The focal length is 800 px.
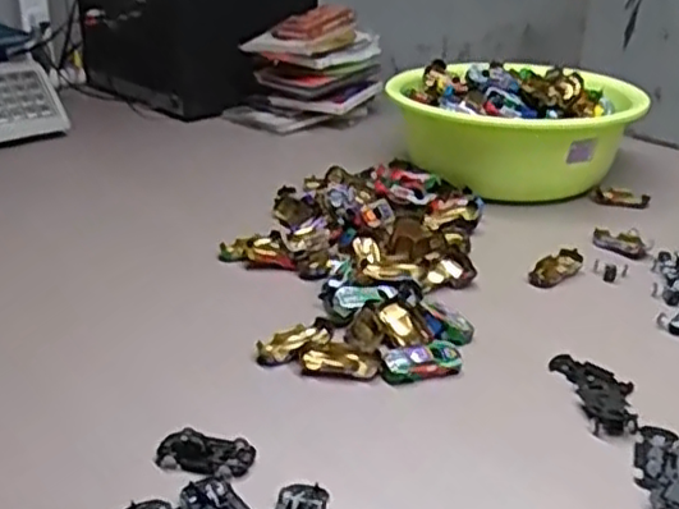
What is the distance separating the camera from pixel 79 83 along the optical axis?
4.828 feet

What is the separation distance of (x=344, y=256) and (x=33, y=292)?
2.639ft

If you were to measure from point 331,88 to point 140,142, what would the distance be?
1.097 feet

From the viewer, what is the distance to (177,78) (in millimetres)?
1292

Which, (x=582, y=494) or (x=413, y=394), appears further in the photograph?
(x=413, y=394)

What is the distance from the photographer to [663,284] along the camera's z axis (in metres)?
0.765

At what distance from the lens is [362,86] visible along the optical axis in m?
1.264

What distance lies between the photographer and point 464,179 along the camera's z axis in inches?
36.61

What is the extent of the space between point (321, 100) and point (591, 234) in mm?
507

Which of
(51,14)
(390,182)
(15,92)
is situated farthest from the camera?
(51,14)

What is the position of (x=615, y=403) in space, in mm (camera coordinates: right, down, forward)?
(200, 108, 581)

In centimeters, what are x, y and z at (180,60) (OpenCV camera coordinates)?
(-25.4, -31.0, 128.6)

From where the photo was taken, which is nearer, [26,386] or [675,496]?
[675,496]

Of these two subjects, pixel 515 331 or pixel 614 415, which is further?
pixel 515 331

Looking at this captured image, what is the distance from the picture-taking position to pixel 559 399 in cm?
60.2

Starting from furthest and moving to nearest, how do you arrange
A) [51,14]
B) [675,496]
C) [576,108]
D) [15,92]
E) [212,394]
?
[51,14] > [15,92] > [576,108] > [212,394] > [675,496]

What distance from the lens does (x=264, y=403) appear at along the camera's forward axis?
622 mm

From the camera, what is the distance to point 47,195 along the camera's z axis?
1253 millimetres

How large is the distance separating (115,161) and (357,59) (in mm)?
420

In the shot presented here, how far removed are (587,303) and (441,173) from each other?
0.257 m

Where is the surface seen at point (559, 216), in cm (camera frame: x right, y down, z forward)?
(26.1, -4.5, 95.1)

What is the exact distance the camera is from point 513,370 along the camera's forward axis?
0.642 m
